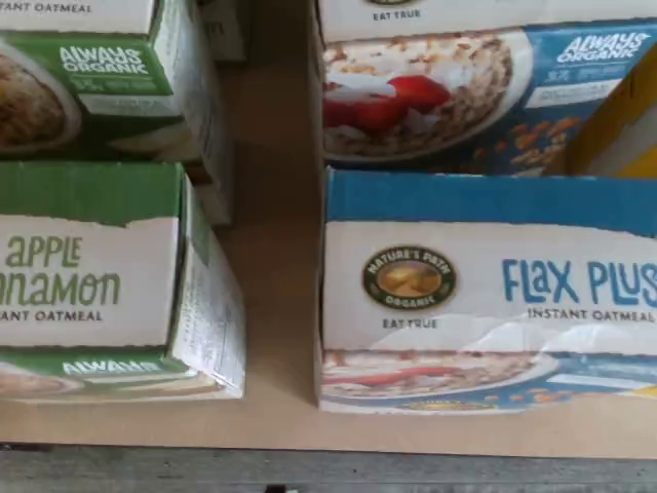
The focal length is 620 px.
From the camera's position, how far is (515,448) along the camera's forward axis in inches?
15.06

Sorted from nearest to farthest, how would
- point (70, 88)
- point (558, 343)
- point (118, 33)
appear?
point (558, 343), point (118, 33), point (70, 88)

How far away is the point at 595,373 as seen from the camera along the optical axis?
21.5 centimetres

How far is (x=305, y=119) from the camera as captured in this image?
1.423 ft

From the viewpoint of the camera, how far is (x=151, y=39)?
21.9cm

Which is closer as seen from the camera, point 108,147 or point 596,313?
point 596,313

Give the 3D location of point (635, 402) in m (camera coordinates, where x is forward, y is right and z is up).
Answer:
(0.390, 0.187, -0.090)

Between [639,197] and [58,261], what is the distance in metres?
0.187

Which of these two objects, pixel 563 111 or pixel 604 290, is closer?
pixel 604 290

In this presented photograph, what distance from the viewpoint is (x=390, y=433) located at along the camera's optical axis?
1.251 ft

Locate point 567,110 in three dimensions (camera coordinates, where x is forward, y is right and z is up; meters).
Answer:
(0.275, 0.102, 0.065)

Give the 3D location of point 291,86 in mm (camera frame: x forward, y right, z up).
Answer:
(440, -33, 121)

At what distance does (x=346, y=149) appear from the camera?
289 millimetres

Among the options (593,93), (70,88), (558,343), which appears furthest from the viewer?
(593,93)

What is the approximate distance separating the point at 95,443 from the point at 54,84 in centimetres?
22.5

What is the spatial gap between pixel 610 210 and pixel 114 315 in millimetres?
160

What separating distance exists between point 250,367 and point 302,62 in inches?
8.61

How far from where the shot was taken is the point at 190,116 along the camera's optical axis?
27.5 centimetres

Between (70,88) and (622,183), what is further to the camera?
(70,88)

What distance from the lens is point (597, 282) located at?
0.193 metres

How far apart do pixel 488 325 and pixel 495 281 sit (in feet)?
0.045

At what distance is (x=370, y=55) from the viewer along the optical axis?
22.2 centimetres

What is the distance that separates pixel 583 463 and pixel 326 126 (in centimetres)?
33.3
